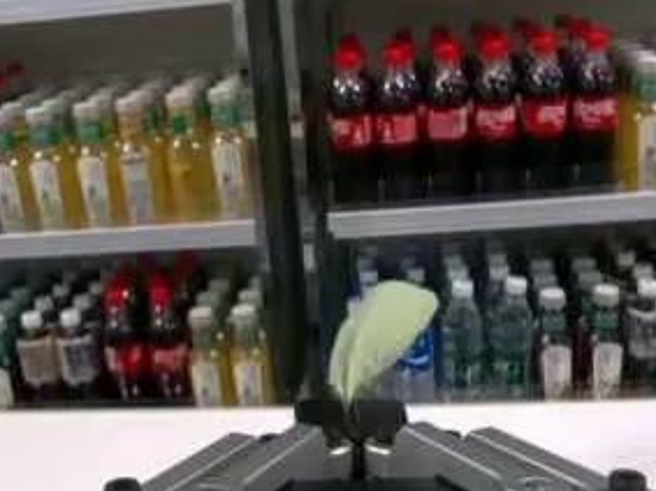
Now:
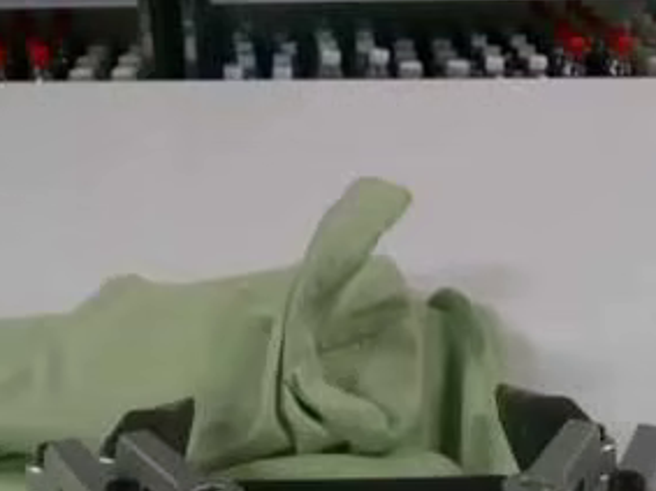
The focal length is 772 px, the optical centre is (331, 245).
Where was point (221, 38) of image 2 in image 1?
[344, 269]
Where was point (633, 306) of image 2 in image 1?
out of view
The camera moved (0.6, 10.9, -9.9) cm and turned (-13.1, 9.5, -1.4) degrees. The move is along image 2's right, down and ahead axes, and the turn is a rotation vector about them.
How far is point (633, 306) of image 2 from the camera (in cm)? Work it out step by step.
Match in image 1: out of view, so can't triangulate
Estimated depth ≈ 32.9 cm
